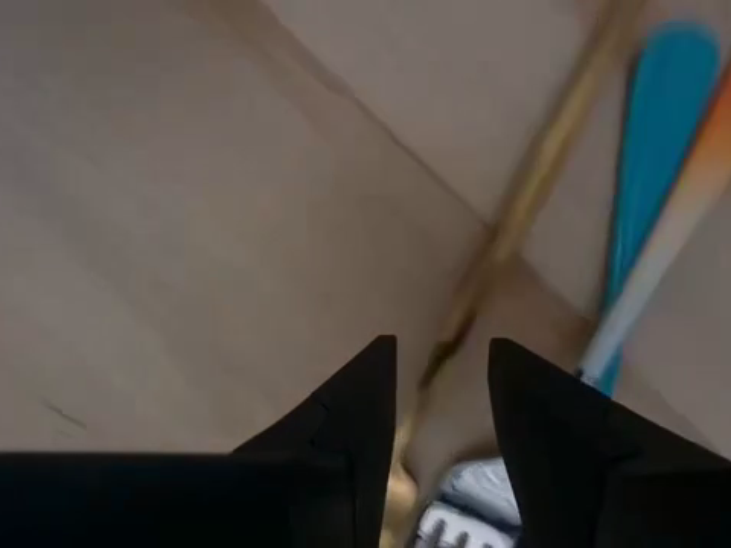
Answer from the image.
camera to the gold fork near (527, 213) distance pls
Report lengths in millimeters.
About 115 mm.
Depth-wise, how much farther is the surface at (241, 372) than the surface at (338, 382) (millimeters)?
The gap is 46 mm.
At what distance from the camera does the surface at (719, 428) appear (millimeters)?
Estimated at 119 mm.
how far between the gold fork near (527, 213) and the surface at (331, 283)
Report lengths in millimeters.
They're about 50 mm apart.
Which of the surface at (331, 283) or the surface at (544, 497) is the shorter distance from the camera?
Going with the surface at (544, 497).
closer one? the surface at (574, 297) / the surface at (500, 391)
The surface at (500, 391) is in front.
